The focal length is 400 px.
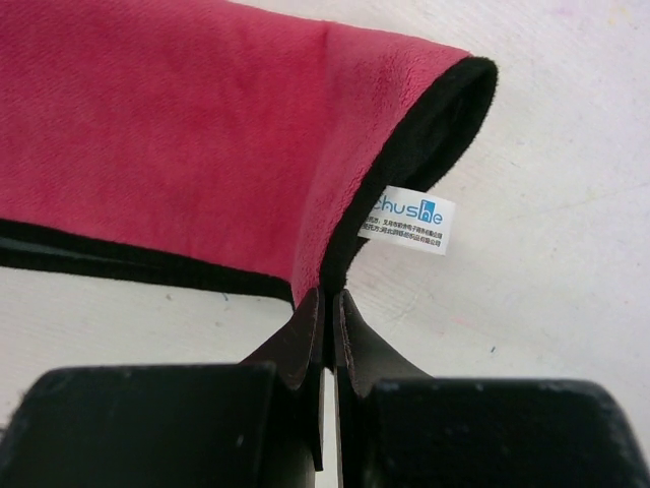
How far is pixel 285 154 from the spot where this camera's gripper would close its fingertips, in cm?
9.4

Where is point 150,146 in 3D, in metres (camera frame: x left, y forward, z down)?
(0.093, 0.202, -0.053)

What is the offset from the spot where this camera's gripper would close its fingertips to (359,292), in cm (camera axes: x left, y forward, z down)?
(-1.7, 9.6, 0.8)

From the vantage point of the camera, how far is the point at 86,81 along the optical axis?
0.190 m

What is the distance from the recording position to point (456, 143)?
0.174 meters

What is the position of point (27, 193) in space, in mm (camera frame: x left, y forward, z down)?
(153, 198, -28)

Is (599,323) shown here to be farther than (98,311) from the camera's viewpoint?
Yes

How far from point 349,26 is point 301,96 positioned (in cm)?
3.9

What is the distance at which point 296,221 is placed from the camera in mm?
219

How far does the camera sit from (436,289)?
0.252 m

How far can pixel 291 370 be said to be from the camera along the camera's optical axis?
77 millimetres

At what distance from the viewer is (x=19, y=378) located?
229mm

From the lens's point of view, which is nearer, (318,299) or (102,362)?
(318,299)

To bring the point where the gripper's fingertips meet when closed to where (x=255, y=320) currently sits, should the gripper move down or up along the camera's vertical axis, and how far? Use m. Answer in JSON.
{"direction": "down", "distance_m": 0.024}

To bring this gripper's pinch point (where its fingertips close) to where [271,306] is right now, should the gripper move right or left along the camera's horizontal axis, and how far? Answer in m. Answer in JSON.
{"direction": "left", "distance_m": 0.035}

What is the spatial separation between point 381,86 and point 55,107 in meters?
0.157

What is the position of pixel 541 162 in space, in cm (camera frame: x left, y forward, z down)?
(-12.6, 24.0, -5.3)

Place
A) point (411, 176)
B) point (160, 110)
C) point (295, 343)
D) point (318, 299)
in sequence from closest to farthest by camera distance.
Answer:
point (295, 343) → point (318, 299) → point (411, 176) → point (160, 110)

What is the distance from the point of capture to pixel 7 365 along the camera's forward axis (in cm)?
22.6

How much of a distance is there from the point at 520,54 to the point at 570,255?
0.129 m

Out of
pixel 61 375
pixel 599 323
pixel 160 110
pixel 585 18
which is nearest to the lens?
pixel 61 375

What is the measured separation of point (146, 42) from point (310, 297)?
0.493 feet

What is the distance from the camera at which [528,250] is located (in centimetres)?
25.4

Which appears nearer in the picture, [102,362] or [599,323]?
[102,362]

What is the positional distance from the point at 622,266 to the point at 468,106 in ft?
0.612

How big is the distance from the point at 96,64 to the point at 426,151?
0.160 m

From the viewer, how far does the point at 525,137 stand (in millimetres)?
234
